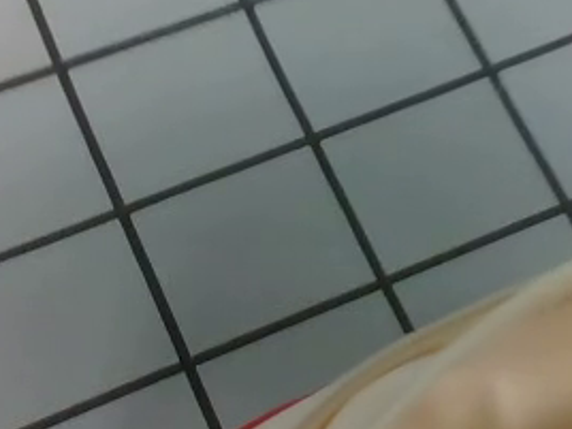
depth of the spot at (16, 90)
about 36.8 cm
The spot at (26, 355) is how far from the spot at (16, 90)?
about 7.8 cm
the depth at the spot at (359, 20)?
about 38.1 cm
How far does the camera sit from the spot at (357, 269)?
about 34.8 cm
depth of the spot at (483, 56)
about 37.7 cm
